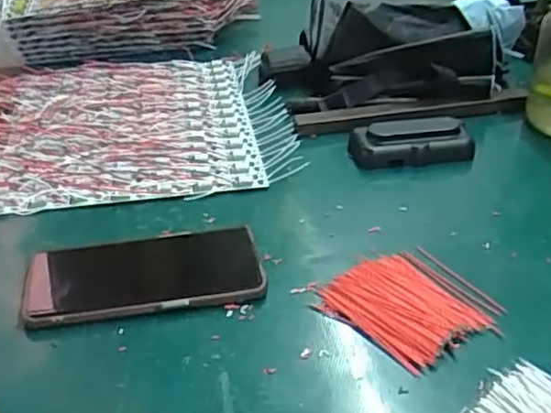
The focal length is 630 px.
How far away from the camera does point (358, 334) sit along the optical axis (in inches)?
15.90

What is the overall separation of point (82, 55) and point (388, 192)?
1.502ft

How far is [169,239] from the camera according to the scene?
47.5 centimetres

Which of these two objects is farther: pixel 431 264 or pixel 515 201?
pixel 515 201

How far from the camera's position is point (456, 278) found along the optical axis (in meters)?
0.438

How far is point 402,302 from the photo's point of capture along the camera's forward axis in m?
0.417

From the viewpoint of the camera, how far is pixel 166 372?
384 millimetres

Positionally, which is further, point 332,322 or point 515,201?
point 515,201

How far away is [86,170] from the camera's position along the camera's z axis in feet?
1.836

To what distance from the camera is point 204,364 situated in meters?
0.390

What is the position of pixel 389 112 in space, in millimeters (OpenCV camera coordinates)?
(110, -92, 623)

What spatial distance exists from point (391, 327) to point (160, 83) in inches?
16.71

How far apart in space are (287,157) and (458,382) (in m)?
0.259

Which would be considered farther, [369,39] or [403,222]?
[369,39]

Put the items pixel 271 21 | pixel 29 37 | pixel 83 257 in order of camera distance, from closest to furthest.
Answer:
pixel 83 257 → pixel 29 37 → pixel 271 21

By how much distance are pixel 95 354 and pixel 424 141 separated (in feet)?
1.094

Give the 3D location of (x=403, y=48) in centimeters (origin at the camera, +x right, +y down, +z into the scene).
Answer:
(12.5, -15.5, 62.7)

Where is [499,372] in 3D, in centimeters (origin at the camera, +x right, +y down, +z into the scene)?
(12.7, 9.4, 37.0)

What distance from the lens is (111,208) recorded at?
525 mm

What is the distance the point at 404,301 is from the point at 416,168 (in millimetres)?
180

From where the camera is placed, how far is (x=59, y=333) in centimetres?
40.8

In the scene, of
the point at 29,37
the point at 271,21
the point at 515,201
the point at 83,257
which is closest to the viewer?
the point at 83,257

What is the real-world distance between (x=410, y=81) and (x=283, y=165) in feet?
0.538
